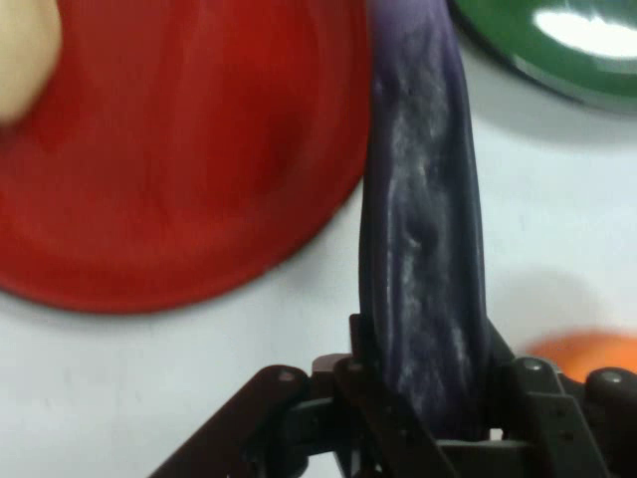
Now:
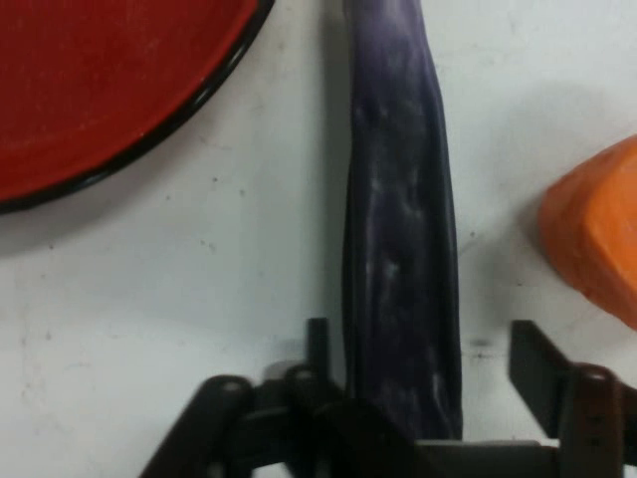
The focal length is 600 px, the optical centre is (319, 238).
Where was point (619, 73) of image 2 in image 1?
[601, 270]
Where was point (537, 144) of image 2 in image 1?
[533, 313]
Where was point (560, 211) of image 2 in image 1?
hidden
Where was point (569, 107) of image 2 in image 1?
[560, 289]
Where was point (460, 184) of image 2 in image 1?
hidden
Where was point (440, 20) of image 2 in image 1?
hidden
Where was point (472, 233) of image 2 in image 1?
hidden
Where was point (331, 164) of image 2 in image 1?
hidden
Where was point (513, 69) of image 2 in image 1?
[522, 254]
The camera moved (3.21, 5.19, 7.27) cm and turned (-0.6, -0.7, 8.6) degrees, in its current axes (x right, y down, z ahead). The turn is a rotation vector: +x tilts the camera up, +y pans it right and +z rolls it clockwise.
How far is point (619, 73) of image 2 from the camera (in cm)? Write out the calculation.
In image 1: (601, 270)
Lens distortion: small
With the camera's turn undone = (601, 270) rotated by (0.6, 0.7, -8.6) degrees = (611, 221)
Parallax in y = 221 - 73 = 148 px
Pixels from centre = 221 - 238 = -17 px
Depth = (focal length · move down - pixels from centre · move ahead) / parallax = (600 · 5.19 - (-17) · 7.27) / 148 = (3114 - (-123.59)) / 148 = 3237.59 / 148 = 21.9 cm
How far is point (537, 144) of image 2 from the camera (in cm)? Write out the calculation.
In image 1: (533, 313)
Lens distortion: small
With the camera's turn undone = (533, 313) rotated by (0.6, 0.7, -8.6) degrees = (549, 273)
Parallax in y = 273 - 144 = 129 px
Pixels from centre = 273 - 238 = 35 px
Depth = (focal length · move down - pixels from centre · move ahead) / parallax = (600 · 5.19 - 35 · 7.27) / 129 = (3114 - 254.45) / 129 = 2859.55 / 129 = 22.2 cm
